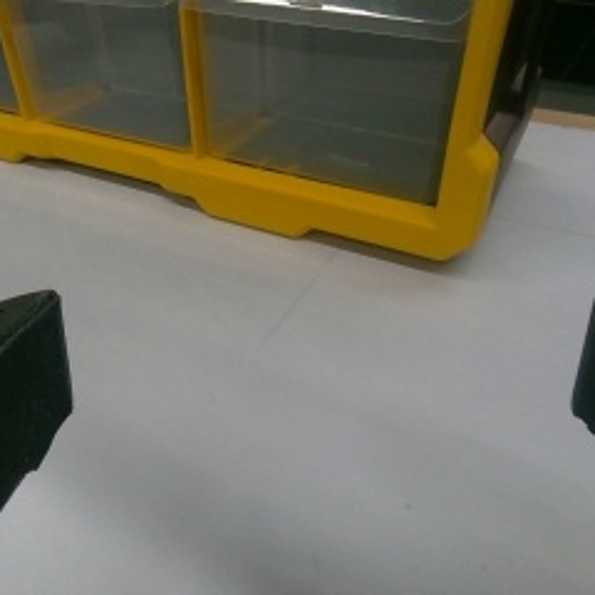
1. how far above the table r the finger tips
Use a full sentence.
The fingertips are 6cm off the table.
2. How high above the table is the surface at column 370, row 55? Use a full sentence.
The surface at column 370, row 55 is 8cm above the table.
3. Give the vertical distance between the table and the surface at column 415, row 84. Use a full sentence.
Measured up from the table, the surface at column 415, row 84 is at 7cm.
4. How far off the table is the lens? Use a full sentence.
The camera is 14cm above the table.
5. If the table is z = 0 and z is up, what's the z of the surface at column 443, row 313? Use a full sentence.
The surface at column 443, row 313 is 0cm above the table.
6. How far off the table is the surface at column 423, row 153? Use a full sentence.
The surface at column 423, row 153 is 5cm above the table.
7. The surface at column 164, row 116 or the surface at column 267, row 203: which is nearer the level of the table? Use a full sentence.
The one that's lower is the surface at column 267, row 203.
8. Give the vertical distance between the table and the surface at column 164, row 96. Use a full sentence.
The surface at column 164, row 96 is 5cm above the table.
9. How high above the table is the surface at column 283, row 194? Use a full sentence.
Measured up from the table, the surface at column 283, row 194 is at 2cm.
